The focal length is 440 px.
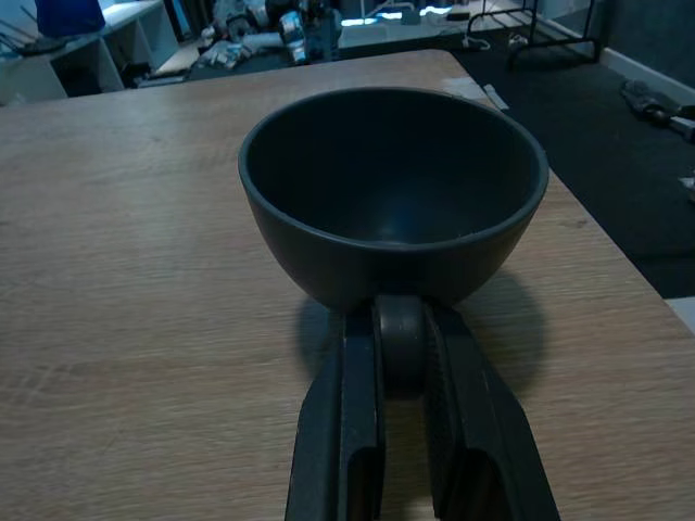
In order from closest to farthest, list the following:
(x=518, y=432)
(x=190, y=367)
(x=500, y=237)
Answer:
1. (x=518, y=432)
2. (x=500, y=237)
3. (x=190, y=367)

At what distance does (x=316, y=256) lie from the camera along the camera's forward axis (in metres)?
0.101

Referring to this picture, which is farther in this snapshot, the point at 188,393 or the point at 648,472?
the point at 188,393

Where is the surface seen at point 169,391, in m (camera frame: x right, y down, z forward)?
(-0.059, 0.044, 0.149)

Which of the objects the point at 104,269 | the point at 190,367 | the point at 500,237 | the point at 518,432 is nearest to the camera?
the point at 518,432

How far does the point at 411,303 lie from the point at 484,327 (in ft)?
0.247

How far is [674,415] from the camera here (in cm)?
12.8

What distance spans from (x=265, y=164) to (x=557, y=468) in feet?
0.390

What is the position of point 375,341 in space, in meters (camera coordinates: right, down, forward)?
(0.006, 0.015, 0.084)

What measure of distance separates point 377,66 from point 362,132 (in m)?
0.301

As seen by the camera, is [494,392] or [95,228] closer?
[494,392]

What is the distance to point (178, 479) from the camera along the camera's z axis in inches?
4.95

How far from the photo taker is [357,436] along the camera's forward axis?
0.213 ft

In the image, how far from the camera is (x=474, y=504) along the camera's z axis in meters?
0.068

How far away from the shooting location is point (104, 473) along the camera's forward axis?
5.08 inches

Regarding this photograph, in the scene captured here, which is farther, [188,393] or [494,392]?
[188,393]

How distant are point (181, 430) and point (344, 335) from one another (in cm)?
8.2

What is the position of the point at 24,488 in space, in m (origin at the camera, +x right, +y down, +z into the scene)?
(-0.092, 0.066, 0.129)

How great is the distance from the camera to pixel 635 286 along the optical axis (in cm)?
17.0

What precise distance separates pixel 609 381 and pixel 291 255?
107 millimetres

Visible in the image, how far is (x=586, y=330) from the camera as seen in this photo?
6.06 inches

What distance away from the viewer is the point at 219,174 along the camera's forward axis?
277mm

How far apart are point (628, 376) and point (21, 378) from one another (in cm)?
20.7
